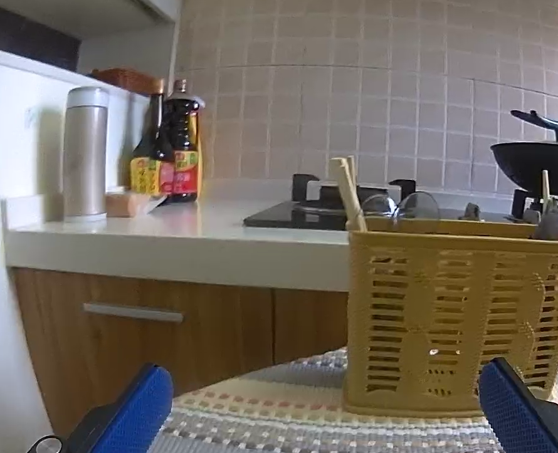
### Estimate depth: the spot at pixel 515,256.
Around 225 millimeters

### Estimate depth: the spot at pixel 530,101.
Around 852 millimeters

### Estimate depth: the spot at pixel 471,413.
Around 248 millimeters

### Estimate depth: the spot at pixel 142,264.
Around 421 millimeters

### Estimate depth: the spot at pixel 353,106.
Around 940 millimeters

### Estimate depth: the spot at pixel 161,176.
Around 770 millimeters

